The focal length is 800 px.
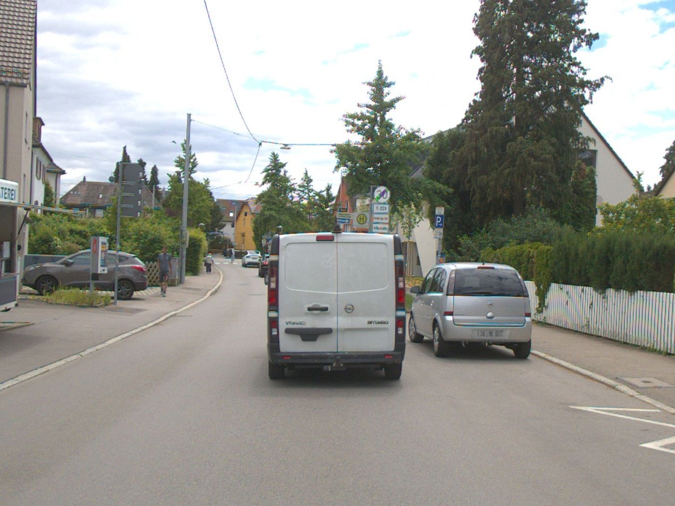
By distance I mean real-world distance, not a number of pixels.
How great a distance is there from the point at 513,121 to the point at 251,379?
25471 mm

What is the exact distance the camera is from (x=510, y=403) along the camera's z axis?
9.22 meters

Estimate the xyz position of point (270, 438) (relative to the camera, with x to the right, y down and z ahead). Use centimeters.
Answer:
(-61, 161, 730)

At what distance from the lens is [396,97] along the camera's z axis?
96.7ft

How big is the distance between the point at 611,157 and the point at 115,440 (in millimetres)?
53840

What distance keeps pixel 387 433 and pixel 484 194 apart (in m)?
25.6

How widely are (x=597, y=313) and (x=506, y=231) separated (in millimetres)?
11914

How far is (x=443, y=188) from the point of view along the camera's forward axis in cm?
2952

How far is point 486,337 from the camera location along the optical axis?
13718mm

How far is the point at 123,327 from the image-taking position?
18.7 metres

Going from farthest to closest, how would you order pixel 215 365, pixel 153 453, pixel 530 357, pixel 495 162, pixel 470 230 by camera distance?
pixel 470 230 > pixel 495 162 > pixel 530 357 > pixel 215 365 > pixel 153 453

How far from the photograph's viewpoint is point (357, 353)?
10075 millimetres

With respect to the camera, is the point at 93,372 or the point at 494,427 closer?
the point at 494,427

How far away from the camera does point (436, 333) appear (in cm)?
1442

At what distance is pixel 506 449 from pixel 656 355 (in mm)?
8111

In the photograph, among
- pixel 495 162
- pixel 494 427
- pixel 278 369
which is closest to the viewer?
pixel 494 427

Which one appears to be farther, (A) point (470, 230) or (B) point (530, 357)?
(A) point (470, 230)

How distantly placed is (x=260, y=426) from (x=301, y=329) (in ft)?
7.82

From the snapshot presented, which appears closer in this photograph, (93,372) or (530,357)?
(93,372)

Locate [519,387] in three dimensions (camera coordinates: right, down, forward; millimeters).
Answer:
(2384, 1687, 10493)

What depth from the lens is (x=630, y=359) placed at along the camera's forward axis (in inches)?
520

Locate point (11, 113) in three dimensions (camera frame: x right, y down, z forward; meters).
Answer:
(-14.22, -5.82, 35.44)

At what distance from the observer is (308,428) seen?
7734 millimetres
